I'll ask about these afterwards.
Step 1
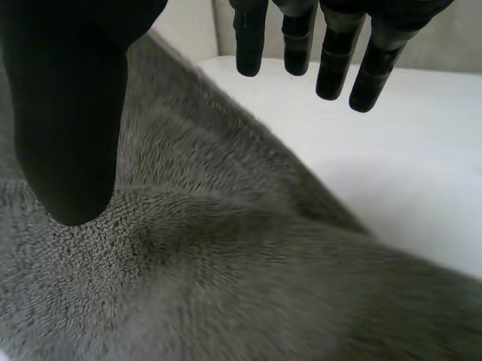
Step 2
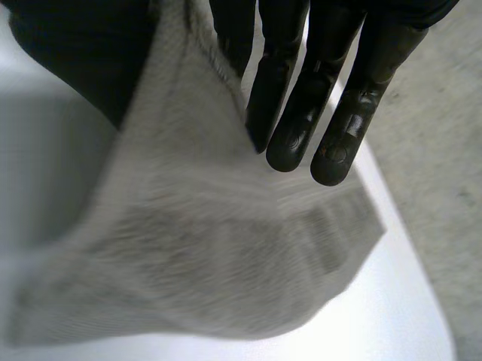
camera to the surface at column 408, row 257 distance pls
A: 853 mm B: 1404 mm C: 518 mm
C
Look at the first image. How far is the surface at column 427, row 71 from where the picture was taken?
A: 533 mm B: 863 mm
A
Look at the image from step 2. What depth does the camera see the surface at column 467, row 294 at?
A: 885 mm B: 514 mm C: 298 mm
B
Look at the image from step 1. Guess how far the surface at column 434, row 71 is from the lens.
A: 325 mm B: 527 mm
B
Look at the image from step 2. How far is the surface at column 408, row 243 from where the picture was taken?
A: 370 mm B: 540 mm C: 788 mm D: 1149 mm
B
